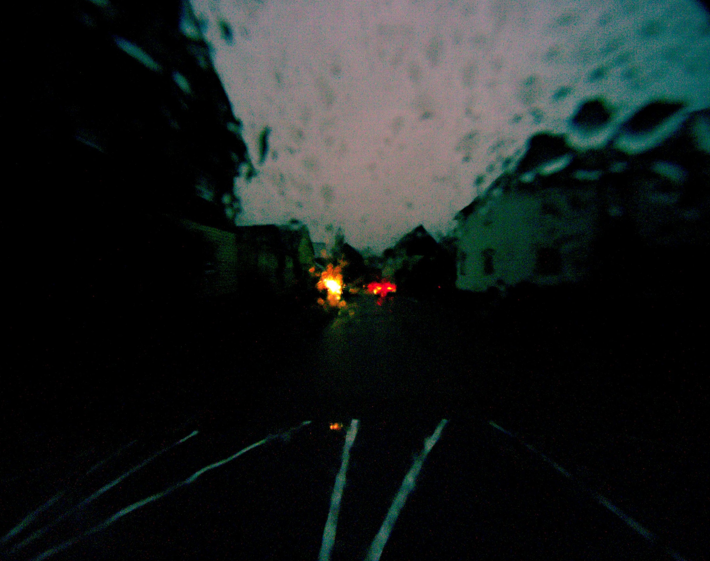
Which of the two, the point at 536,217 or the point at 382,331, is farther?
the point at 536,217

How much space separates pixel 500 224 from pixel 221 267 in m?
12.6

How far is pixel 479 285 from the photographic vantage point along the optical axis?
14.7 metres

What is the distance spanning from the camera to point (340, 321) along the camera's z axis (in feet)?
38.2

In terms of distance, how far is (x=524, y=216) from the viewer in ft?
38.5

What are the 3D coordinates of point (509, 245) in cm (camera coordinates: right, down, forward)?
(699, -158, 1200)

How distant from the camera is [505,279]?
39.7ft

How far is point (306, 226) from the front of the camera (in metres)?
32.8

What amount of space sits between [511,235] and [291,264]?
50.9 ft

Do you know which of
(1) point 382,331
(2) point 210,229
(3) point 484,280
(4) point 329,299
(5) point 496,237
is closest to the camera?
(1) point 382,331

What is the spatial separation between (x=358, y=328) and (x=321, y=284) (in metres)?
30.4

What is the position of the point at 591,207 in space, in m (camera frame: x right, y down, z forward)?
(9.59, -2.97, 10.82)

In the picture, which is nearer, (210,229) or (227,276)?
(210,229)

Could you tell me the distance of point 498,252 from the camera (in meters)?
12.6

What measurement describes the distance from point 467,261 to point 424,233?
2579 cm

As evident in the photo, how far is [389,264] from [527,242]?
36548 millimetres

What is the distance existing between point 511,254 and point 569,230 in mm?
2261

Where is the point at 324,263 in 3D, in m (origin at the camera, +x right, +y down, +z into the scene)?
(-5.53, -2.98, 47.12)

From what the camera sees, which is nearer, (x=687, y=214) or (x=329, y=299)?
(x=687, y=214)

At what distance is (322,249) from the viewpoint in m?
52.2

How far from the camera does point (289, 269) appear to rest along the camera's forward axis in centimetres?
2097

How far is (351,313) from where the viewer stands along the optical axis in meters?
15.1

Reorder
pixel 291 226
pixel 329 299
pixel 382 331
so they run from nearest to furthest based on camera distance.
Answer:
pixel 382 331 → pixel 329 299 → pixel 291 226
